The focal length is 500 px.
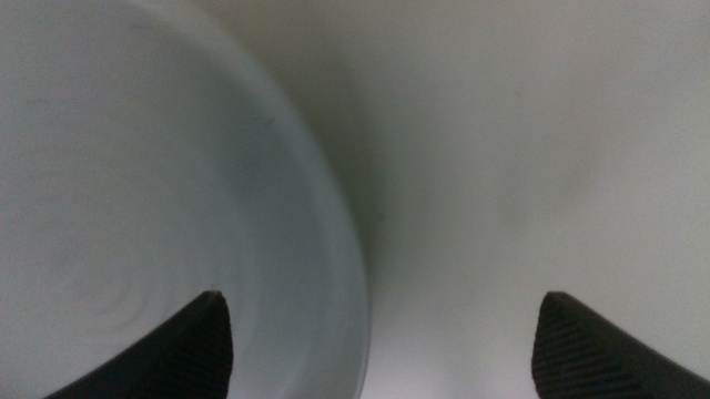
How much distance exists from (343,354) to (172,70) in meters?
0.092

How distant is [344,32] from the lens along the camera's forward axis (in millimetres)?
123

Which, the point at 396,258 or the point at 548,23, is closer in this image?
the point at 548,23

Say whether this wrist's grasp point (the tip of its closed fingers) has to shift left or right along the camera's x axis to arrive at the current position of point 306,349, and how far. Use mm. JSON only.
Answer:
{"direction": "left", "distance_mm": 20}

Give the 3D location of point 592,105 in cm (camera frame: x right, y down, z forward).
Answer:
(5.8, -2.3, 11.9)

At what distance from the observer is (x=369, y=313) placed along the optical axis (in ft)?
0.464

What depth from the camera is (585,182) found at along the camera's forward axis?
0.124 metres

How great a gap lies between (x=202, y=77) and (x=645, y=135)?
110 millimetres

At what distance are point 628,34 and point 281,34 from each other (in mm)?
81

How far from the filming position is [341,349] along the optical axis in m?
0.146

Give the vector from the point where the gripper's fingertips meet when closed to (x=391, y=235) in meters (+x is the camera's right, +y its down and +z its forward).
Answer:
(0.004, -0.023, 0.016)

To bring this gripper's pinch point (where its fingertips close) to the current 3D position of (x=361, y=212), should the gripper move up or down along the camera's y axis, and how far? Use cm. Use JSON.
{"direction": "up", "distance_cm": 2.9}

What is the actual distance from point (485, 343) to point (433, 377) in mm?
19

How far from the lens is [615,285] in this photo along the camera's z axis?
0.130 metres

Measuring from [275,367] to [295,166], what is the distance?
0.210ft

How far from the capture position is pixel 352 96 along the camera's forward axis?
0.126 m

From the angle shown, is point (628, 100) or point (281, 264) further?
point (281, 264)

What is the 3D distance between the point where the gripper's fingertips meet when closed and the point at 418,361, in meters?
0.033

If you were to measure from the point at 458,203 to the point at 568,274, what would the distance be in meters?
0.034

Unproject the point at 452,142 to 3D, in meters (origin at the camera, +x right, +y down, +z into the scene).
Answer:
(0.026, -0.015, 0.126)

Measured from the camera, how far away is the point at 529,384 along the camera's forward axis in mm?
143

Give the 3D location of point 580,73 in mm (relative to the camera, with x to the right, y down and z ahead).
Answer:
(54, -30, 118)

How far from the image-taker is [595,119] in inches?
4.72

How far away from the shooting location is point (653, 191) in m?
0.122
